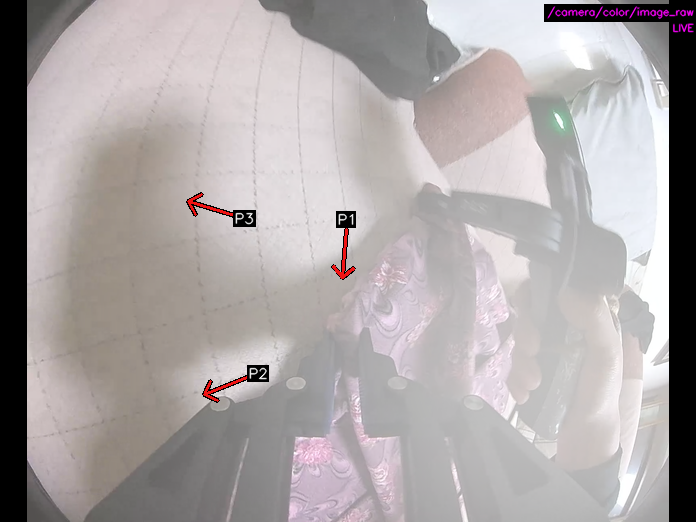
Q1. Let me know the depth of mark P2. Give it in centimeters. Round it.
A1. 8

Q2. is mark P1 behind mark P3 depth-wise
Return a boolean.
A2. True

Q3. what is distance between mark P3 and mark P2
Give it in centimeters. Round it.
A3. 8

